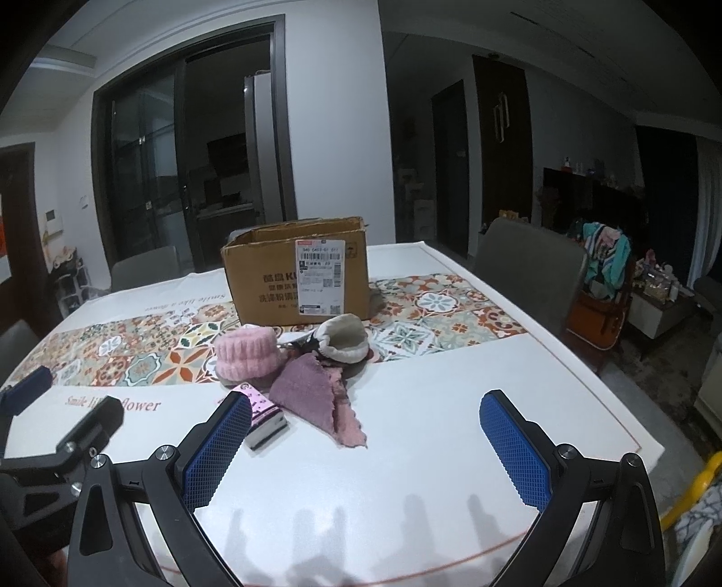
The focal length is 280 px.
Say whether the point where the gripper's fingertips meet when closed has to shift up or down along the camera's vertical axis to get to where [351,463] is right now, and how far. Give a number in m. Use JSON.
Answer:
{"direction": "down", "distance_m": 0.104}

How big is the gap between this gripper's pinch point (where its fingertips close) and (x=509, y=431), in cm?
6.9

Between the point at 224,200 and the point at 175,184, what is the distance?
2.123 meters

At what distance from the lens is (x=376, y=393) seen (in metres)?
0.311

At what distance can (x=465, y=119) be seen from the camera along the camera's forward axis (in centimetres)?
227.2

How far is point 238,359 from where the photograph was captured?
0.290 m

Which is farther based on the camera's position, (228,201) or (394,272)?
(228,201)

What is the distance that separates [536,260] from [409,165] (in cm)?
355.3

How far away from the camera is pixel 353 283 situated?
426 mm

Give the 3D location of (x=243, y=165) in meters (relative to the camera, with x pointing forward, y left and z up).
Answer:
(3.072, 1.611, 1.922)

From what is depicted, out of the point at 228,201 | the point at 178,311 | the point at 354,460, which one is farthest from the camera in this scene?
the point at 228,201

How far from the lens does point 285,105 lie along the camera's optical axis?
1233 mm

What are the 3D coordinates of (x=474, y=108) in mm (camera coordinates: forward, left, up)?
(2033, -1065, 1985)

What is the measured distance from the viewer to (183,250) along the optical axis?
161.1cm

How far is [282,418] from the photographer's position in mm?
264

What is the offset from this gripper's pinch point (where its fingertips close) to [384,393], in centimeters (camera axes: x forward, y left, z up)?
(17.9, -2.1, -5.8)

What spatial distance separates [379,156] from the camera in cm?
145.2

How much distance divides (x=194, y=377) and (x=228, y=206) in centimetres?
368.3

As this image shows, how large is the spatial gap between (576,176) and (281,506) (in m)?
3.580

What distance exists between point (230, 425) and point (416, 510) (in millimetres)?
178

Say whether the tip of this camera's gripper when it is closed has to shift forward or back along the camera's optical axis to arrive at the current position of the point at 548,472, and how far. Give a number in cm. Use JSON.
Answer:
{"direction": "back", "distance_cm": 7.5}

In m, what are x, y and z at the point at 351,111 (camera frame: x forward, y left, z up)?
(1.304, 0.077, 1.148)

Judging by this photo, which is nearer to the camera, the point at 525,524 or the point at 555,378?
the point at 525,524

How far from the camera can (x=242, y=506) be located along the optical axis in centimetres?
18.2

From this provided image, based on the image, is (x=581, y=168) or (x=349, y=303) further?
(x=581, y=168)

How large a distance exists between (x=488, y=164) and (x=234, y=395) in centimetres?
283.8

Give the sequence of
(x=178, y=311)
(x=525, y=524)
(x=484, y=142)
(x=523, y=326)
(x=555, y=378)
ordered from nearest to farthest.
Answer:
(x=525, y=524) → (x=555, y=378) → (x=523, y=326) → (x=178, y=311) → (x=484, y=142)
